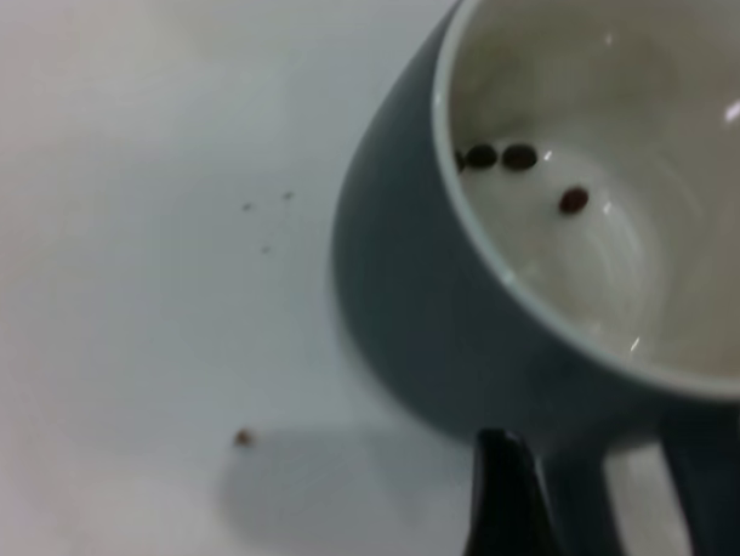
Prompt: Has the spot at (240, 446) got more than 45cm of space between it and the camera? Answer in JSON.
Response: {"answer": false}

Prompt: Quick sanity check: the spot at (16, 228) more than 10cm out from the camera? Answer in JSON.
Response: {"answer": true}

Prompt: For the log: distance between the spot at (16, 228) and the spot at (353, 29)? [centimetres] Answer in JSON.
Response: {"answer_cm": 10.8}

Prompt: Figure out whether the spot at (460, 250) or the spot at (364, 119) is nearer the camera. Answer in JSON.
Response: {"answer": "spot at (460, 250)"}

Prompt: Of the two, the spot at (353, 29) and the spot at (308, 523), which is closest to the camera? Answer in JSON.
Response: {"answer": "spot at (308, 523)"}

